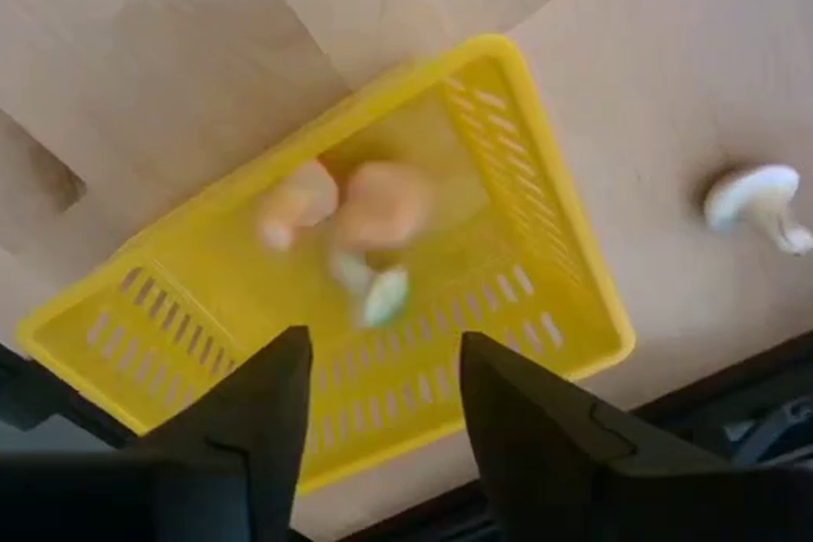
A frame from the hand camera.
Sliding the white mushroom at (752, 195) over to the yellow basket at (193, 296) would move it in the image in this vertical direction: down.
Horizontal move in the image needed to bring the white mushroom to the yellow basket at (193, 296): left.
